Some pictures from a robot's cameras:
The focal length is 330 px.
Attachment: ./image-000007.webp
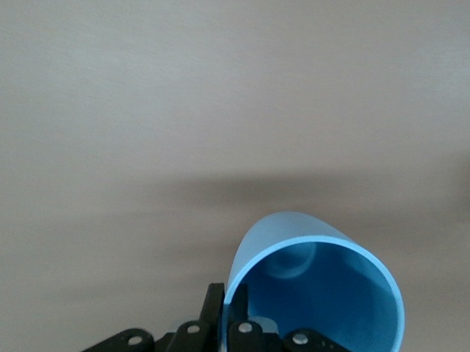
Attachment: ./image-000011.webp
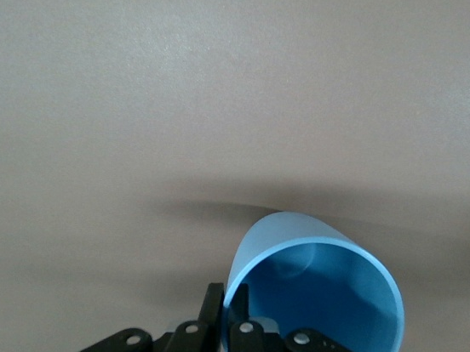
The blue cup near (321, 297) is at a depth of 0.209 m.
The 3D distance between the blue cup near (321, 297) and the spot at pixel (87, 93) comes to 0.205 m.
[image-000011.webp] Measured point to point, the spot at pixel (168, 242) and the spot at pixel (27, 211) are 0.103 m apart.
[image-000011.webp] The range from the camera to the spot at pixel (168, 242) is 0.243 m.
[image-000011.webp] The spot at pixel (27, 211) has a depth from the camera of 0.240 m.
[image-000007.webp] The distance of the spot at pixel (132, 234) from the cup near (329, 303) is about 0.204 m.
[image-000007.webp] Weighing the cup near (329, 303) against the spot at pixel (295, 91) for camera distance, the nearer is the cup near (329, 303).
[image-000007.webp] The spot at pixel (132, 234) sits 0.331 m from the camera.
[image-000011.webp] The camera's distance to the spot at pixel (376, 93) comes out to 0.220 m.
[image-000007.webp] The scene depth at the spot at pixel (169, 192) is 0.326 m.
